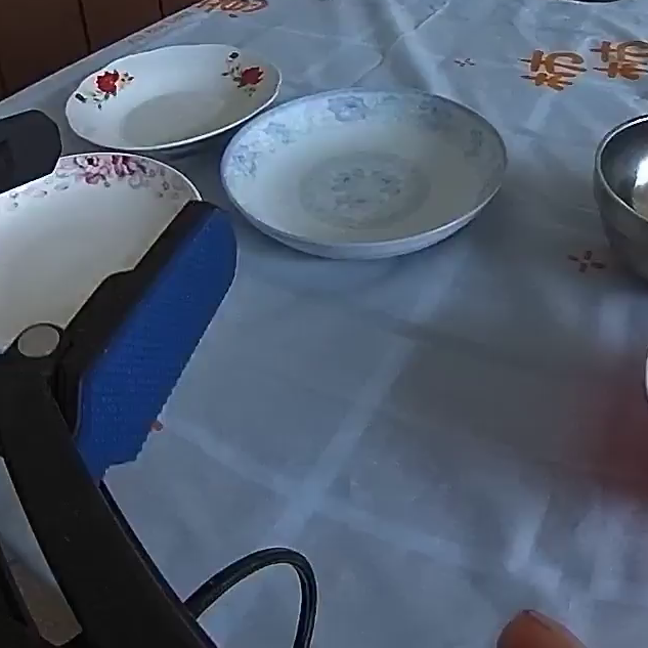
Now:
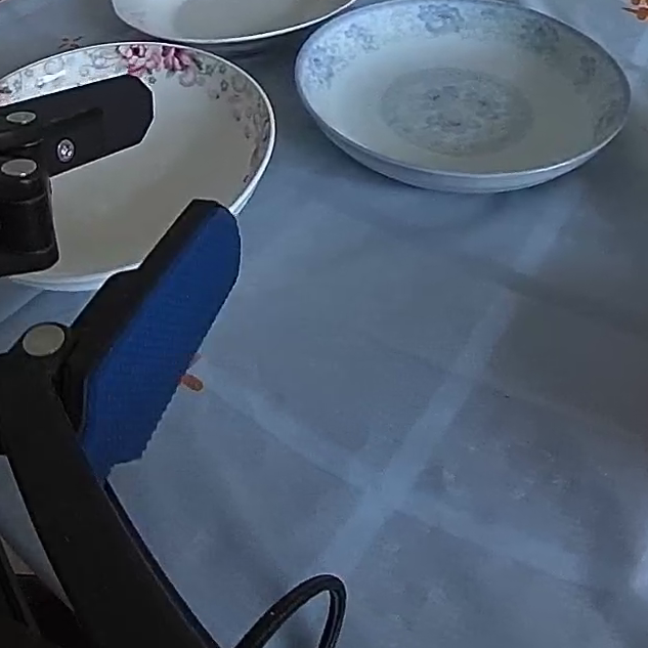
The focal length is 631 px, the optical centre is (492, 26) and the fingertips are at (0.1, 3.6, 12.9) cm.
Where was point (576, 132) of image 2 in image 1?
[464, 198]
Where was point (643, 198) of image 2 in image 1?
[524, 250]
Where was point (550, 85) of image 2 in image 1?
[444, 159]
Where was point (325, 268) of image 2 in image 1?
[253, 329]
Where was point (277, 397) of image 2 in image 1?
[219, 430]
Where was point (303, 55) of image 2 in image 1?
[228, 154]
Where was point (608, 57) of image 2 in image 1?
[492, 129]
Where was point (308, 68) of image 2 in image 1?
[233, 164]
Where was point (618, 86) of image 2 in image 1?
[499, 154]
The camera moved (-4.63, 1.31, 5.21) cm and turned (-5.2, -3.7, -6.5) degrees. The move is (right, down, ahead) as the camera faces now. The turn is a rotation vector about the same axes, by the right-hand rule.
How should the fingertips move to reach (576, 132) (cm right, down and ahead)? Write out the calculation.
Same point in image 1: (464, 198)
Lens distortion: small
With the camera's turn undone = (464, 198) rotated by (5.2, 3.7, 6.5) degrees = (489, 136)
Parallax in x = 489 - 576 = -87 px
Pixels from centre = 489 - 492 = -3 px
Depth = (focal length · move right - pixels from centre · move ahead) / parallax = (631 · (-4.63) - (-3) · 5.21) / (-87) = (-2921.53 - (-15.63)) / (-87) = -2905.9 / (-87) = 33.4 cm
Right of the camera = (x - centre x) · depth / focal length = (576 - 492) · 33.4 / 631 = 4.4 cm
Down from the camera = (y - centre y) · depth / focal length = (132 - 26) · 33.4 / 631 = 5.6 cm
Offset = (right, down, depth) - fingertips = (4.4, 5.6, 33.4) - (0.1, 3.6, 12.9) = (4.3, 2.0, 20.5) cm
Between the fingers? no
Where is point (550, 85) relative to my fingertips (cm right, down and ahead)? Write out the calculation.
Same point in image 1: (444, 159)
Lens distortion: small
With the camera's turn undone = (444, 159) rotated by (5.2, 3.7, 6.5) degrees = (474, 96)
Parallax in x = 474 - 550 = -76 px
Pixels from centre = 474 - 492 = -18 px
Depth = (focal length · move right - pixels from centre · move ahead) / parallax = (631 · (-4.63) - (-18) · 5.21) / (-76) = (-2921.53 - (-93.78)) / (-76) = -2827.75 / (-76) = 37.2 cm
Right of the camera = (x - centre x) · depth / focal length = (550 - 492) · 37.2 / 631 = 3.4 cm
Down from the camera = (y - centre y) · depth / focal length = (85 - 26) · 37.2 / 631 = 3.5 cm
Offset = (right, down, depth) - fingertips = (3.4, 3.5, 37.2) - (0.1, 3.6, 12.9) = (3.3, -0.1, 24.3) cm
Between the fingers? no
